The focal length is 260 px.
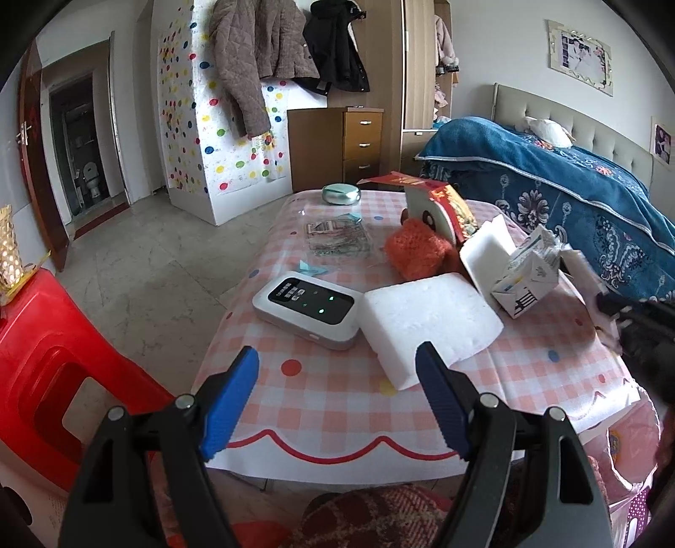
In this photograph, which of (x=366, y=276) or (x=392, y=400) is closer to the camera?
(x=392, y=400)

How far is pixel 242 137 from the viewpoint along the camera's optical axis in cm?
119.6

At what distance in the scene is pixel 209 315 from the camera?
2.661ft

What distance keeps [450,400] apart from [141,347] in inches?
36.79

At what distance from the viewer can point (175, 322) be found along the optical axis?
77.9 cm

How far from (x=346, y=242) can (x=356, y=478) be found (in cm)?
25.8

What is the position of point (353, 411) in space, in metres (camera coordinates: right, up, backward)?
(0.011, -0.081, -0.153)

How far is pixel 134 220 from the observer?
1592 millimetres

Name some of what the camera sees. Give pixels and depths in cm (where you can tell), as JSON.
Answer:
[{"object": "white foam block", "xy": [430, 321], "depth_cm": 16.8}, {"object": "red plastic stool", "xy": [42, 371]}, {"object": "foam slab", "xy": [485, 249], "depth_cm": 24.3}, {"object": "red snack box", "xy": [443, 202], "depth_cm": 23.4}, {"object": "blue cover", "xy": [570, 190]}, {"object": "pink checked table", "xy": [338, 401], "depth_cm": 15.9}]

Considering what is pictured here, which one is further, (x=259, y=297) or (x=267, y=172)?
(x=267, y=172)

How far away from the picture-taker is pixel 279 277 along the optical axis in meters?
0.238

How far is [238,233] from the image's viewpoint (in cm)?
126.3

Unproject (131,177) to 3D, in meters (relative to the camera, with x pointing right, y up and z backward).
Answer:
(-2.136, 1.116, -1.902)

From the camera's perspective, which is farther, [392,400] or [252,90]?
[252,90]

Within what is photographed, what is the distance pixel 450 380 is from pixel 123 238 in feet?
6.667

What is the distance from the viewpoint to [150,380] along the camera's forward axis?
41.1cm

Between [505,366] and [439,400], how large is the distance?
133 millimetres

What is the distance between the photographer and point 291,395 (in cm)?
16.2
